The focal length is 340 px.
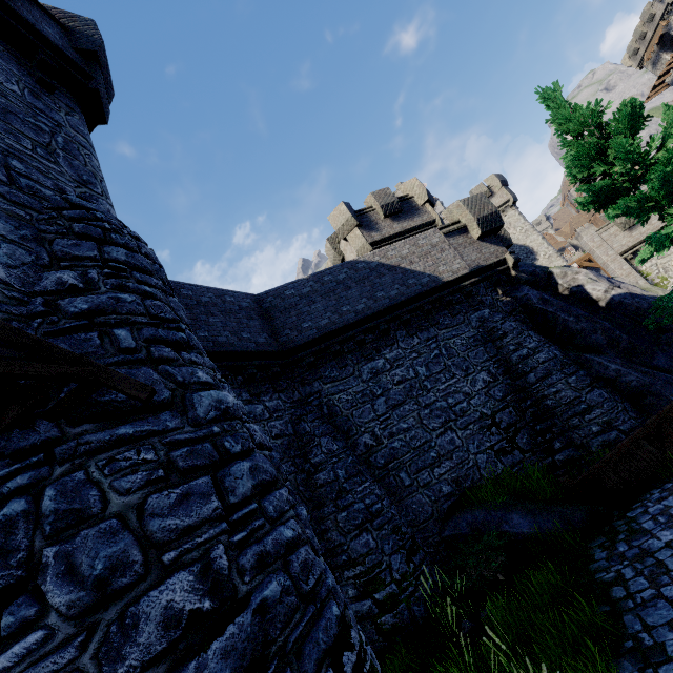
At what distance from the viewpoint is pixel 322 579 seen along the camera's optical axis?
4.16 meters

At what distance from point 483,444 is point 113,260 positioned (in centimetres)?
1130

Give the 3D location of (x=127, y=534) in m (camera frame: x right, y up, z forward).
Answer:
(-1.73, -1.64, 2.79)

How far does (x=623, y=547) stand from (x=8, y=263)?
10.9 m

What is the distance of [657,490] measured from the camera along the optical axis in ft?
24.8

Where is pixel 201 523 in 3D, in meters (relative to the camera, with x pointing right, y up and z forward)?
(-1.28, -1.77, 3.20)

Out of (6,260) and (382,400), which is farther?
(382,400)

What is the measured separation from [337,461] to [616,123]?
13628mm

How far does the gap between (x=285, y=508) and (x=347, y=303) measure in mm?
9065

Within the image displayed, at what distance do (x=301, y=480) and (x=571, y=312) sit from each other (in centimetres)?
1147

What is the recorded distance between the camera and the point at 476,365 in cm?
1241

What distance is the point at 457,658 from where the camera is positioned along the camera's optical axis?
533cm

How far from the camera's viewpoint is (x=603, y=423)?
10.3m

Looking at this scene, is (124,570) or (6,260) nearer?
(124,570)

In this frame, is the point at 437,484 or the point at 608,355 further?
the point at 608,355

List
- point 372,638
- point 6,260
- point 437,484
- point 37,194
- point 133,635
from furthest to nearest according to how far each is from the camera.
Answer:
point 437,484
point 372,638
point 37,194
point 6,260
point 133,635

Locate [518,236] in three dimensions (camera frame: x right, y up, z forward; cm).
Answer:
(1923, 1059, 3547)

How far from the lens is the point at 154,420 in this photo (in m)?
3.71

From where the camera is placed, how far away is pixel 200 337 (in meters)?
9.27

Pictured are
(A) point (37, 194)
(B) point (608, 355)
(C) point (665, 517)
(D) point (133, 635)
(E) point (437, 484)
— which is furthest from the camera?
(B) point (608, 355)

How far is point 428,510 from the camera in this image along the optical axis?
10.2 meters

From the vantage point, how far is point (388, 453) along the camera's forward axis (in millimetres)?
10805

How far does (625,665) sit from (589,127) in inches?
541
